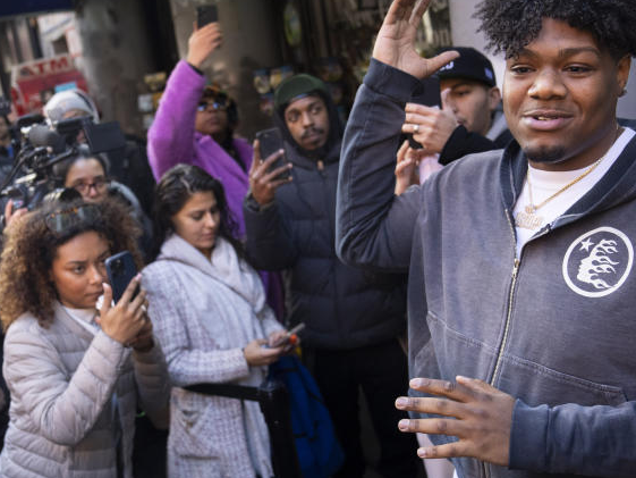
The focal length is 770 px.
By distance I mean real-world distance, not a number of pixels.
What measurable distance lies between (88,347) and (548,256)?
1495 mm

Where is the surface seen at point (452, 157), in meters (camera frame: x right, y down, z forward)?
(0.42, -0.25, 2.41)

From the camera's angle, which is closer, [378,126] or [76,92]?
[378,126]

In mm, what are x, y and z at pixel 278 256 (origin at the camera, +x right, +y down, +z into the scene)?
(-165, 71, 3189)

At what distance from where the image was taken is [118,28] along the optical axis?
316 inches

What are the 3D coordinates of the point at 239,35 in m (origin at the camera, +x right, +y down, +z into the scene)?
(-0.66, -1.71, 6.57)

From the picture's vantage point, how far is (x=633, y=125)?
1629mm

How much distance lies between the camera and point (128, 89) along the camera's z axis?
8.18 m

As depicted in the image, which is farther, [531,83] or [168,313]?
[168,313]

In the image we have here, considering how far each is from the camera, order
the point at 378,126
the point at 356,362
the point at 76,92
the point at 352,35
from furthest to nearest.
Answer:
the point at 352,35 → the point at 76,92 → the point at 356,362 → the point at 378,126

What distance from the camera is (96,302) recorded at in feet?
8.13

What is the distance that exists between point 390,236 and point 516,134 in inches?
18.2

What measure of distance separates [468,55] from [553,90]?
1373 mm

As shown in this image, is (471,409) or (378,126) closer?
(471,409)

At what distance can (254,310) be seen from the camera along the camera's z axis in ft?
10.2

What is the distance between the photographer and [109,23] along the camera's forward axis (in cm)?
801

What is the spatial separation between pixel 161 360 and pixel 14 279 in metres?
0.57

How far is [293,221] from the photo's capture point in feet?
10.9

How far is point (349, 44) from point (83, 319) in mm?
3849

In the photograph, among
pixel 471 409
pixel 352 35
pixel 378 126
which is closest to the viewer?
pixel 471 409

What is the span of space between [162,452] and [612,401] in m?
2.33

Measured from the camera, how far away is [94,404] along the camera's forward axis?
2243 mm

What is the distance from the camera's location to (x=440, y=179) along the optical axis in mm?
1852
